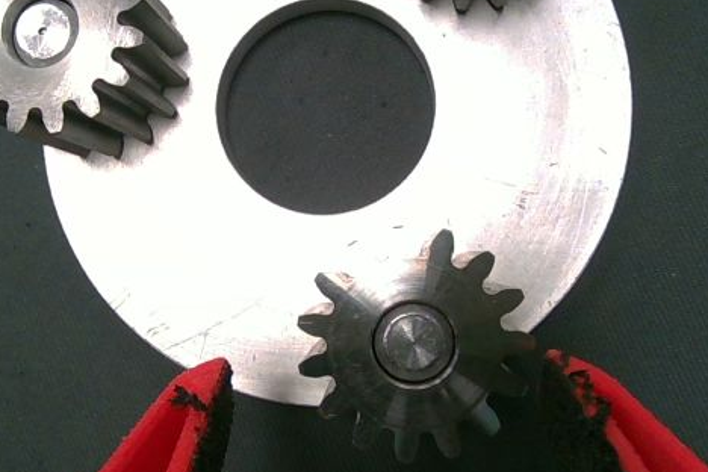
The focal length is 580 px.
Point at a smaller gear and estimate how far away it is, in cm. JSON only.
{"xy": [413, 350], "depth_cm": 9.8}
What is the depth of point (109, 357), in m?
0.14
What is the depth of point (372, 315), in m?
0.10
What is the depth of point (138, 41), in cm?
11.5
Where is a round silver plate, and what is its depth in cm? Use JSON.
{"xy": [201, 265], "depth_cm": 13.8}
